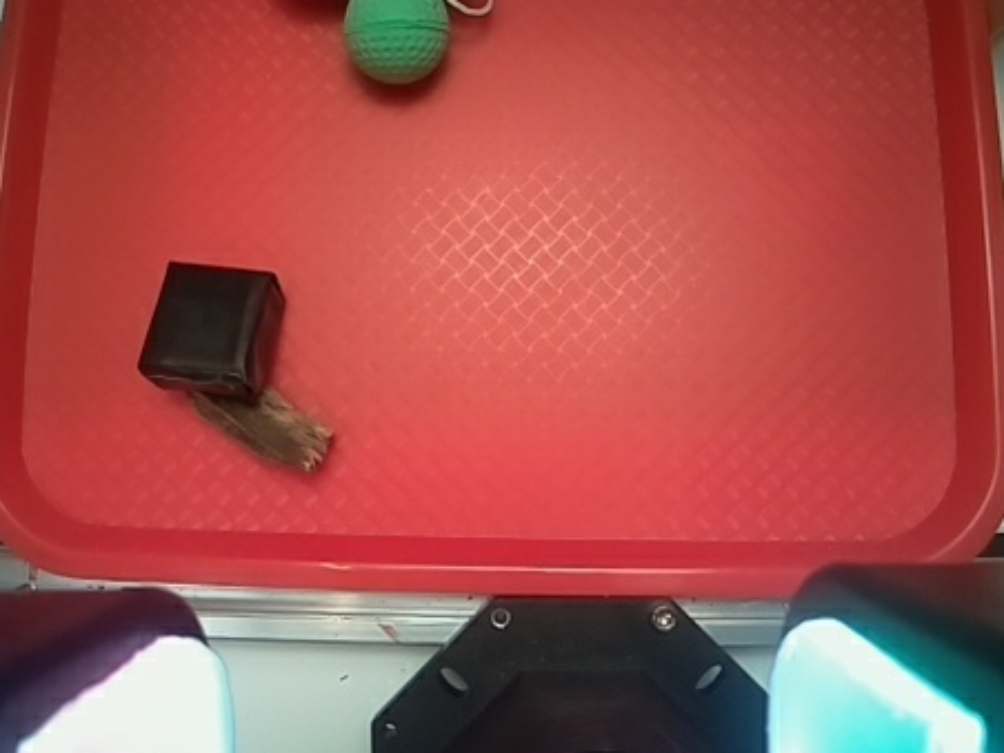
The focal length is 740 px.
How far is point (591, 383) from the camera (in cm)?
29.5
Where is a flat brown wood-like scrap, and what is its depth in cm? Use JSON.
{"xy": [272, 423], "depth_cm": 28.5}
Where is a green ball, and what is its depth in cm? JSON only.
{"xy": [398, 27], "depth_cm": 28.9}
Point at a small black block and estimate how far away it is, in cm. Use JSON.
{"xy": [214, 327], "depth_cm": 27.2}
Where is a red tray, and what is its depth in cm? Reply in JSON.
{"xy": [958, 272], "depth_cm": 29.3}
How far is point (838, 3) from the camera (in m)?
0.308
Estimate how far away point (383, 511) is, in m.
0.292
